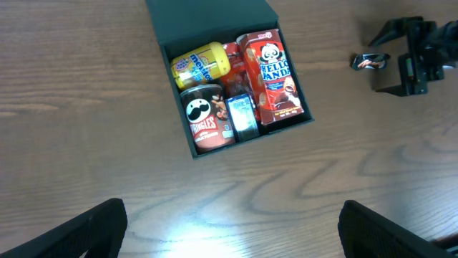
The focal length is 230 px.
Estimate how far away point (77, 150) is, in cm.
38.1
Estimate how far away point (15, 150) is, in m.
0.37
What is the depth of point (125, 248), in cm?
37.1
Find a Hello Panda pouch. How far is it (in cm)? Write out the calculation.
Location: (273, 84)
Edge pixels: (257, 32), (283, 118)
Size in the image = sqrt((283 - 257)^2 + (118 - 32)^2) = 90 px
Actual size ≈ 13.9 cm
Depth = focal length * actual size / size in the image = 230 * 13.9 / 90 = 35.5 cm
